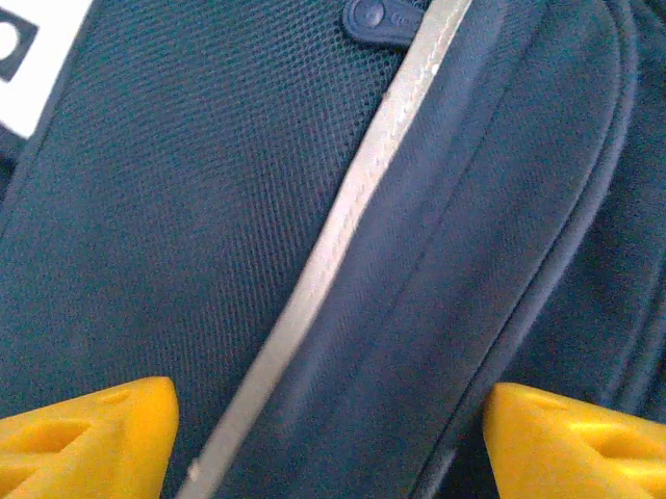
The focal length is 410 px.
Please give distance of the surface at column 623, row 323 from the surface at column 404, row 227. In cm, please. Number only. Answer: 5.3
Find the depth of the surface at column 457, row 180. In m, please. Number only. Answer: 0.101
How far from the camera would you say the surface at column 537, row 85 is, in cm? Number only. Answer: 10.0
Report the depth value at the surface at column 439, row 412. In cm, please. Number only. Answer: 9.6
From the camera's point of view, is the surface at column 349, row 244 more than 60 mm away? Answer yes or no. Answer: Yes.
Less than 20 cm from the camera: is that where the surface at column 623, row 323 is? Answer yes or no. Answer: Yes.
